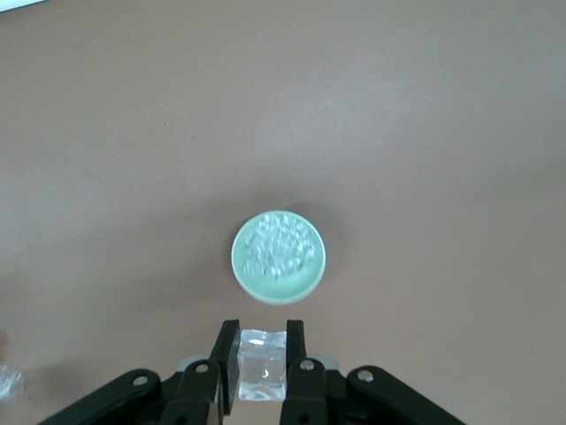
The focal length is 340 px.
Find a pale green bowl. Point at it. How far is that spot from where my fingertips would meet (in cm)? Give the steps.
Where the fingertips would meet: pixel (262, 338), depth ≈ 16.4 cm
Pale green bowl: pixel (289, 289), depth ≈ 51.6 cm
Forward = object depth − fingertip depth = 51.6 − 16.4 = 35.2 cm
Right of the fingertips ≈ 1.8 cm
Down from the fingertips ≈ 5.5 cm
Total distance = √(forward² + right² + down²) = √(35.2² + 1.8² + 5.5²) = 35.7 cm
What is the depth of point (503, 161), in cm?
51.9
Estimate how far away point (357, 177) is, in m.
0.523
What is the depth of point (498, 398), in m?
0.584
